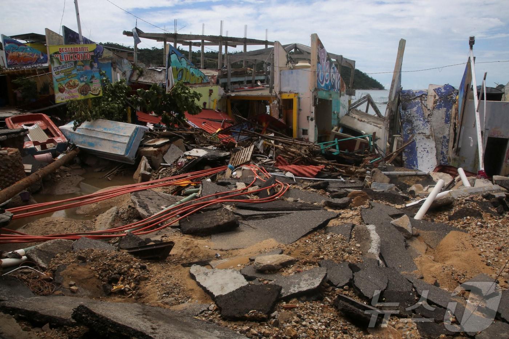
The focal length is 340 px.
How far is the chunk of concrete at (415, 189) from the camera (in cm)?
767.6
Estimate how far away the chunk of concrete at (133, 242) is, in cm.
464.5
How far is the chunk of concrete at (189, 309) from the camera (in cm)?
319.9
